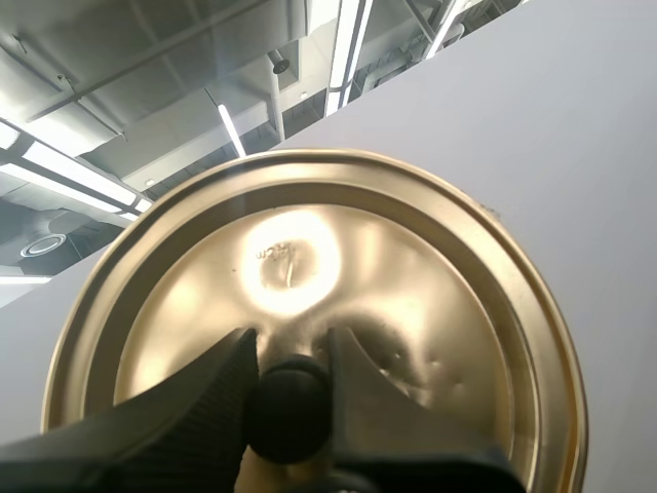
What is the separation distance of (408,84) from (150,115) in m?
1.749

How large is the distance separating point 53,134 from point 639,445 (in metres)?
2.110

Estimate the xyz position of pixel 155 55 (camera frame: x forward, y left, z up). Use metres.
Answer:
(1.555, 0.707, 0.739)

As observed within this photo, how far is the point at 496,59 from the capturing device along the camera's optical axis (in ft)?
1.587

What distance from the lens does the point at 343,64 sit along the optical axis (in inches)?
77.90

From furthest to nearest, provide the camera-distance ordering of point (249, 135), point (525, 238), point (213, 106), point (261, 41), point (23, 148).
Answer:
point (249, 135)
point (213, 106)
point (261, 41)
point (23, 148)
point (525, 238)

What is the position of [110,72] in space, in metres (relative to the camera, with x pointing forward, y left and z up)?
(1.526, 0.869, 0.662)

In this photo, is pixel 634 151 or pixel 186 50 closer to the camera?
pixel 634 151

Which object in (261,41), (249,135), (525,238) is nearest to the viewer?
(525,238)

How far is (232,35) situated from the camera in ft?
5.379

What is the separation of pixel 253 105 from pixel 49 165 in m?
1.033

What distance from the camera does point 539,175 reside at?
469 millimetres

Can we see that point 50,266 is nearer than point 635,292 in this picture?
No

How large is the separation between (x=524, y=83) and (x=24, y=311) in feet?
2.017

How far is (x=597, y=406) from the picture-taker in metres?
0.450

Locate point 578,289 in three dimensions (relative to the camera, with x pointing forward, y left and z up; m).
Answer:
(0.459, -0.282, -0.053)

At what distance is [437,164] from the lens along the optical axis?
457 mm

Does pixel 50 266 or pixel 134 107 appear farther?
pixel 50 266

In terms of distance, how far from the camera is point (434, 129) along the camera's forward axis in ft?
1.517

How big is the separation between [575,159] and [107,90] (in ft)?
5.721

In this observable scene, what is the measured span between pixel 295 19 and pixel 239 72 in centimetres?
36.1

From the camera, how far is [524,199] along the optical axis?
464 mm

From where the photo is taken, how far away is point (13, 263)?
79.37 inches
